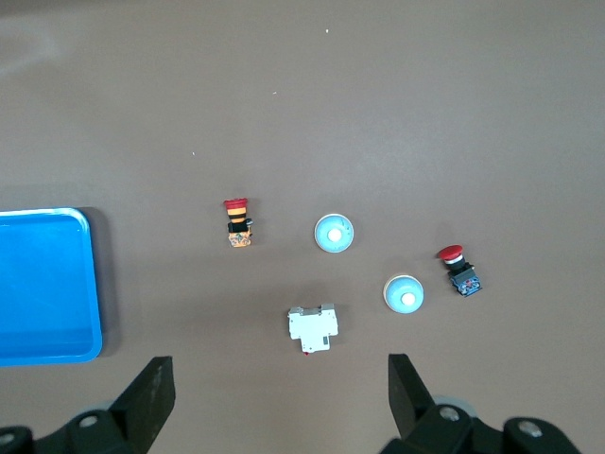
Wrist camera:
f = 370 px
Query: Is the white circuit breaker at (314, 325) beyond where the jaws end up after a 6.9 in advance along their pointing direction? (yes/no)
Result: Yes
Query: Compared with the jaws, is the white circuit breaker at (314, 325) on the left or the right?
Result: From what I can see, right.
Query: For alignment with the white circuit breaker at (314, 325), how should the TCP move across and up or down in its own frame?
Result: Move the gripper 1.2 in to the right and 5.7 in down.
